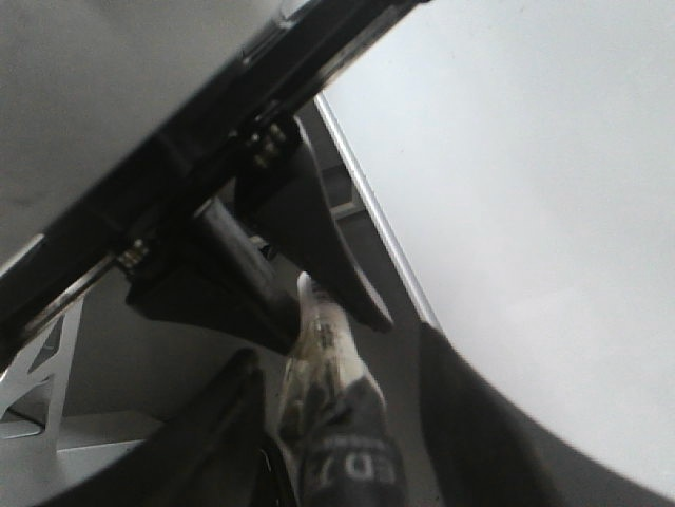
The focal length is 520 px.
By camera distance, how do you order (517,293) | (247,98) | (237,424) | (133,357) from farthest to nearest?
(133,357), (517,293), (247,98), (237,424)

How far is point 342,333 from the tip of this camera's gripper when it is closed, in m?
0.030

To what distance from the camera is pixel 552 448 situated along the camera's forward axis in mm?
72

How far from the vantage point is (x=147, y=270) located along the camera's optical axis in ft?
0.446

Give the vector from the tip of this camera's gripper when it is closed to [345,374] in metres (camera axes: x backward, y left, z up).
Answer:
(-0.002, 0.000, 0.002)

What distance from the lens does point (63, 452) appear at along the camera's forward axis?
23.21 inches

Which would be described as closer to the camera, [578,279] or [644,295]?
[644,295]

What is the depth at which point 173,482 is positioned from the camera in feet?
0.215

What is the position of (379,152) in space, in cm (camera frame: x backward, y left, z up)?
(-53.3, -4.6, 9.1)

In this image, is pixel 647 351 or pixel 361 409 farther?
pixel 647 351

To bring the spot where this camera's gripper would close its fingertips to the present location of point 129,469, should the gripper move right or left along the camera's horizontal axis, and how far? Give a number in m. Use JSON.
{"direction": "left", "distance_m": 0.030}

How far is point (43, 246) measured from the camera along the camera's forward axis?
0.123 m

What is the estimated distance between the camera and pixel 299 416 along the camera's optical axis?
0.368 feet

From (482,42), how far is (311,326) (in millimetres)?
349

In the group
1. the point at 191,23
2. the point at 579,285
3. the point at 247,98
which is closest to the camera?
the point at 191,23

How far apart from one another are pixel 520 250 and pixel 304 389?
0.319 meters

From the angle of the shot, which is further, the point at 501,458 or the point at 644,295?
the point at 644,295

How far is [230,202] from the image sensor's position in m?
0.156

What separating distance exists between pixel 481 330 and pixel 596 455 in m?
0.119

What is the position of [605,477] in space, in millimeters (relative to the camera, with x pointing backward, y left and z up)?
(-64, -33, -29)

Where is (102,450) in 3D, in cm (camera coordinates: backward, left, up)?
(-65.6, 28.9, -26.1)

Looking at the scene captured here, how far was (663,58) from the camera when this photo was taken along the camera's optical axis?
0.312 m

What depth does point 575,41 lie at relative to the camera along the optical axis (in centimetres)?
35.7

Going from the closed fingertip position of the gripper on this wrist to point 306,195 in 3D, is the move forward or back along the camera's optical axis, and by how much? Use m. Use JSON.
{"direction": "forward", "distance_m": 0.018}

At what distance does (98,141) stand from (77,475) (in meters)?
0.661

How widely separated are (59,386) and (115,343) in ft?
2.070

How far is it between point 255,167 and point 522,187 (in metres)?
0.315
